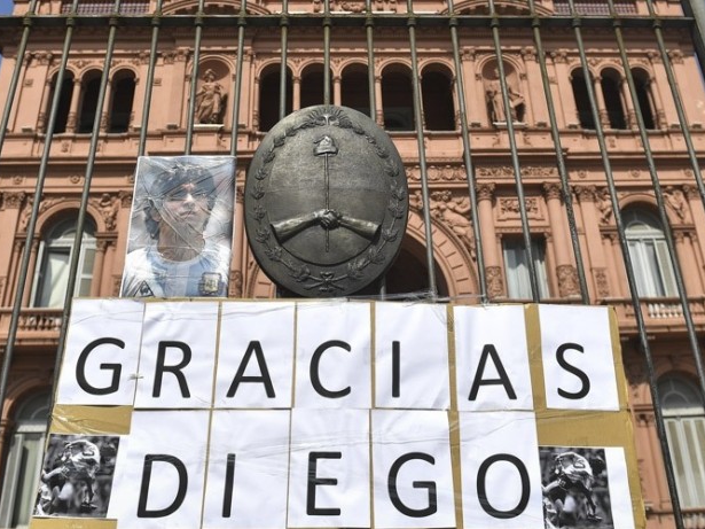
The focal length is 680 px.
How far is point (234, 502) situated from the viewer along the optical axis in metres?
3.39

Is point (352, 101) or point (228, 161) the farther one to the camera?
point (352, 101)

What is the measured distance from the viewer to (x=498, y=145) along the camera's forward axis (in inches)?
714

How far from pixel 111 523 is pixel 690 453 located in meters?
15.4

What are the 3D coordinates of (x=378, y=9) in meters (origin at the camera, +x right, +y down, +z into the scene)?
(0.74, -7.14, 18.97)

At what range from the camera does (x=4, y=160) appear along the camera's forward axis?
57.4 feet

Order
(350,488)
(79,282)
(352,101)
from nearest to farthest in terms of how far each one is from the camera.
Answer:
(350,488), (79,282), (352,101)

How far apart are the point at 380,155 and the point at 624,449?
87.2 inches

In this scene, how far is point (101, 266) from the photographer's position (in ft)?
55.3

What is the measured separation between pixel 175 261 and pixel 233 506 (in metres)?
1.48

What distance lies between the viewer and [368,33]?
14.8 feet

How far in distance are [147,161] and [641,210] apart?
16660 millimetres

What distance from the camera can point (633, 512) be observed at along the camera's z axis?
11.4 ft

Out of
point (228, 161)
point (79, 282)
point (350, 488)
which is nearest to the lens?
point (350, 488)

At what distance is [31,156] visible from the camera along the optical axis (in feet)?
58.3

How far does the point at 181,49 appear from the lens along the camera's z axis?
63.2ft

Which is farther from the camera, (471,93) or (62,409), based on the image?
(471,93)

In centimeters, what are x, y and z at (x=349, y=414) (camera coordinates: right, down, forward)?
(-2, 79, 354)

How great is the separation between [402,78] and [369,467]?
59.5 ft

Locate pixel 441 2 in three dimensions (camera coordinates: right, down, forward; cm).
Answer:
(240, -703, 1817)

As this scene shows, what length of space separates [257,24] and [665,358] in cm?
1466

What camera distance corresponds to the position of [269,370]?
364cm

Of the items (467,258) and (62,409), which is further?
(467,258)
